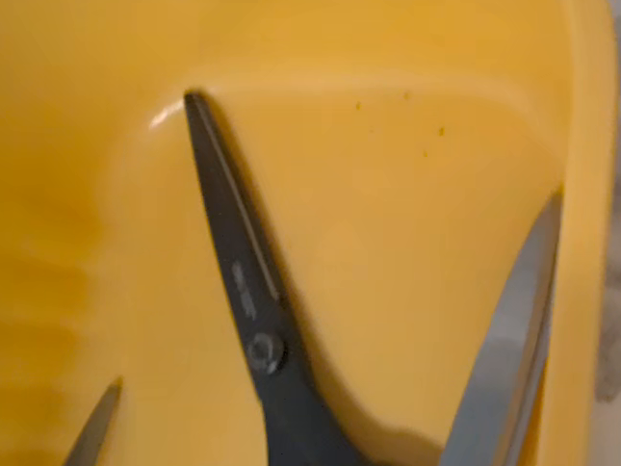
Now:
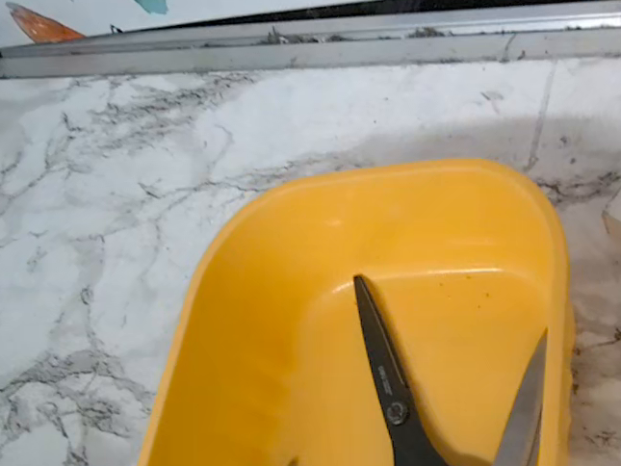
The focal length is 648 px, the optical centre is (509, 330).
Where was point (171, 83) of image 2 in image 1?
out of view
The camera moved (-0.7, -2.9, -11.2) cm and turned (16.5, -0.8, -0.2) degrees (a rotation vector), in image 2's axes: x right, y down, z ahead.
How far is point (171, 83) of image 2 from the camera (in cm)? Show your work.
In image 1: out of view, so can't triangulate
Depth ~ 43.7 cm
